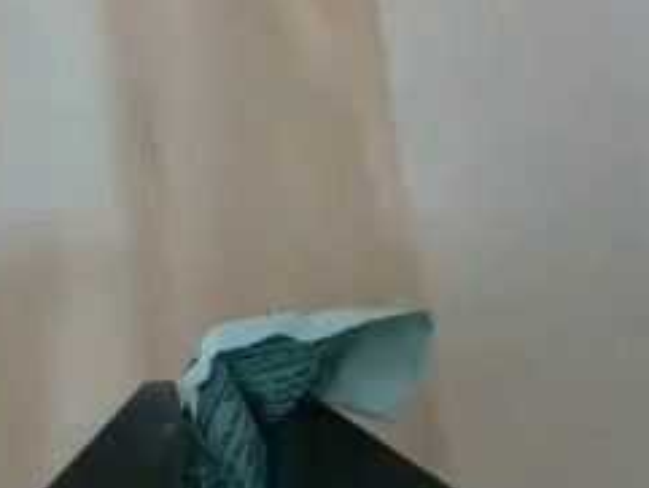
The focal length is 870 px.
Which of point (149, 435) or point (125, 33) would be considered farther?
point (125, 33)

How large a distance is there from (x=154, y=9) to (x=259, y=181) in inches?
1.28

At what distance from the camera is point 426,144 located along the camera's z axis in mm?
134

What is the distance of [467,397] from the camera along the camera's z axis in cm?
13.1

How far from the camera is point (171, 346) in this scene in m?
0.132

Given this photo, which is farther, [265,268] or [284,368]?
[265,268]

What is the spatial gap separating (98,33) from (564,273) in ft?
0.259

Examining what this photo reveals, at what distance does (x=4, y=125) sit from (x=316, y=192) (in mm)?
52

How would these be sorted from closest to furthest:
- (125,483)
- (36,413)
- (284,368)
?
(125,483)
(284,368)
(36,413)

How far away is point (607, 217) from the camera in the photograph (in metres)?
0.133

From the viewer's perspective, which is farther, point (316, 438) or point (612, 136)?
point (612, 136)

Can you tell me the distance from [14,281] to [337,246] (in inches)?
2.01

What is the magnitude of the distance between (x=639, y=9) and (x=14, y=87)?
0.094 metres

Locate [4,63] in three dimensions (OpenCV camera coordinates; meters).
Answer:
(-0.052, -0.030, 0.137)

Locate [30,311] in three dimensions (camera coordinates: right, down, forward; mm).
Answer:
(-47, 11, 133)

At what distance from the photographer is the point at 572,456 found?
0.130 metres

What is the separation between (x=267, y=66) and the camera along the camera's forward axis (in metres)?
0.136

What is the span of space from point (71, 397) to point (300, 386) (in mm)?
49

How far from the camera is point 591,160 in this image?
134mm

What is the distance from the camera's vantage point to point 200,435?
9.6 cm

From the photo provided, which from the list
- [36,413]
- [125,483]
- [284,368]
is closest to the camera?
[125,483]

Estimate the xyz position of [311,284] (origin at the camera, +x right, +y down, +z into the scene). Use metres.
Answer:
(-0.003, 0.006, 0.133)

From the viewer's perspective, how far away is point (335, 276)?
13.3 cm
